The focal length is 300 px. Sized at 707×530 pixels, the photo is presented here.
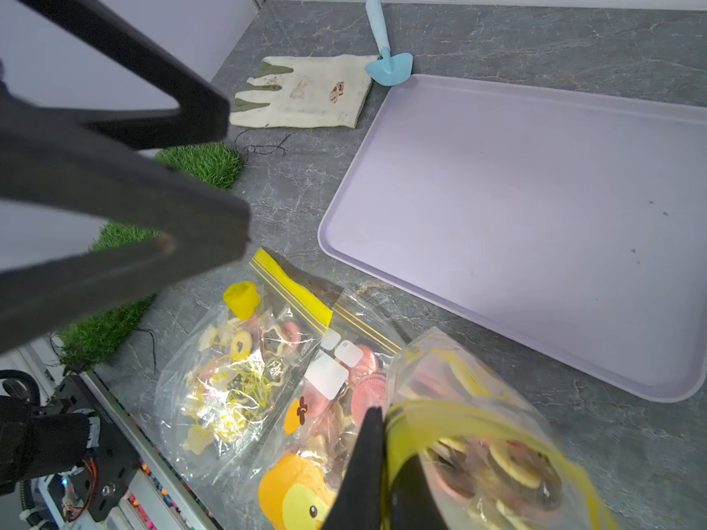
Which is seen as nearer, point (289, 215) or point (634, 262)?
point (634, 262)

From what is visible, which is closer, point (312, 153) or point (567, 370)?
point (567, 370)

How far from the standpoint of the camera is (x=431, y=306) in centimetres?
31.2

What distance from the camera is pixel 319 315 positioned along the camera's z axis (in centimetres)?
32.3

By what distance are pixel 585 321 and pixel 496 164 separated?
180 millimetres

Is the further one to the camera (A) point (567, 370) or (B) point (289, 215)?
(B) point (289, 215)

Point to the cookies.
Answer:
(505, 463)

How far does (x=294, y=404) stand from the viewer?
0.308 meters

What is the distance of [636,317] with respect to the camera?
23.9cm

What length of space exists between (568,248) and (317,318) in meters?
0.264

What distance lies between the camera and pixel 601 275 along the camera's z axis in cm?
25.8

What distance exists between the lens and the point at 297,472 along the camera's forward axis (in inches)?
10.60

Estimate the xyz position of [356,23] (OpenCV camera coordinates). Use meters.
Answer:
(0.007, -0.391, 0.507)

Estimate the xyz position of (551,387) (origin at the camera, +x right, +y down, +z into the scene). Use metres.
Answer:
(0.176, 0.101, 0.251)

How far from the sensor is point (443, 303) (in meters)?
0.307

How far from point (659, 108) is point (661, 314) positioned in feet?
0.666

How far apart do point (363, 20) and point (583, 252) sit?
495mm

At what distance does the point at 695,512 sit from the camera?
0.196 metres
